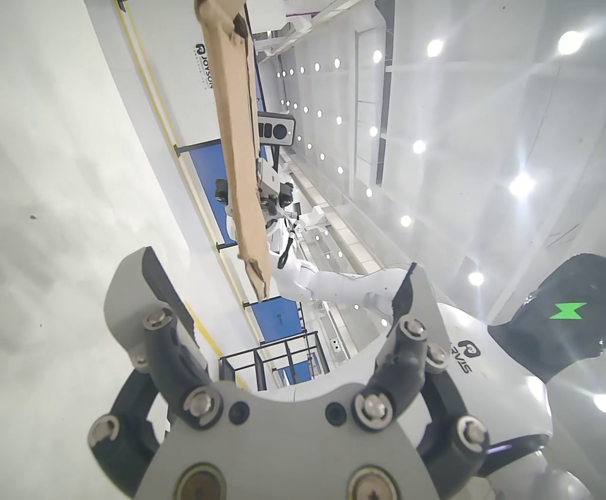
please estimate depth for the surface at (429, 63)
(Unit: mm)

From the lens, the surface at (429, 63) is about 3439 mm away.

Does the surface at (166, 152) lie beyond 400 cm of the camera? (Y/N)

N

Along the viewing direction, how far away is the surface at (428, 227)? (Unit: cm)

In this image, the depth of the surface at (428, 227) is roughly 444.7 cm.

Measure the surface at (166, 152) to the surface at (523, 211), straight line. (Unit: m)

The segment joining the surface at (166, 152) and the surface at (523, 211) has a length of 4.684 m.

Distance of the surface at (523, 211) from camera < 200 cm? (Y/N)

N

